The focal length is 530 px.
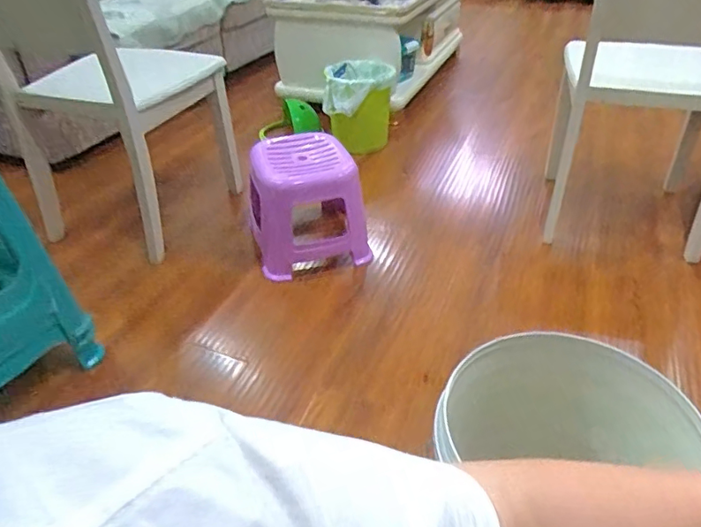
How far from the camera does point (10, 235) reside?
1.011 meters

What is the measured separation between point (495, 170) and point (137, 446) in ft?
5.786

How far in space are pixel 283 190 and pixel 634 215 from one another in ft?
3.332

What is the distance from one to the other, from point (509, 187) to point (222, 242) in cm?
92.8

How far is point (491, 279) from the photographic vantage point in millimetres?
1355

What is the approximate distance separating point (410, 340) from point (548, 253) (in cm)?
47.4

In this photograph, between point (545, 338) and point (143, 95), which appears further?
point (143, 95)

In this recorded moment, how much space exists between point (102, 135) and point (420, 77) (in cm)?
150.1

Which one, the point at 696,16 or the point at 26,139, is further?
the point at 26,139

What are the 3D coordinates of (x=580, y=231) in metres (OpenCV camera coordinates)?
(0.623, -0.087, 1.443)

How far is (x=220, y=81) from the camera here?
1.710 meters

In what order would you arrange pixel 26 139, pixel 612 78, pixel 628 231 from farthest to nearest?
1. pixel 26 139
2. pixel 628 231
3. pixel 612 78

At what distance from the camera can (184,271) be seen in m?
1.529

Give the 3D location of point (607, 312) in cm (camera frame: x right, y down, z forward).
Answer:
(59.7, 11.4, 123.7)

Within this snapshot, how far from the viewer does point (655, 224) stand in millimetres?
1512

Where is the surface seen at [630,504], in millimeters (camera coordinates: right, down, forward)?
(157, 135, 298)

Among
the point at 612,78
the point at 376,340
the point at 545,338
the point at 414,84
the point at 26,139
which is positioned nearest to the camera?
the point at 545,338

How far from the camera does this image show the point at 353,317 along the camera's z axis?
122.1 cm

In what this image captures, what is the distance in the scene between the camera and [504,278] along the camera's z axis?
4.443 ft

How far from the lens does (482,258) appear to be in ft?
4.646

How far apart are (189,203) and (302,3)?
4.580 feet

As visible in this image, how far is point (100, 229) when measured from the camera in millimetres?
1737

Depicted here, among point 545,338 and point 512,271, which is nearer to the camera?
point 545,338
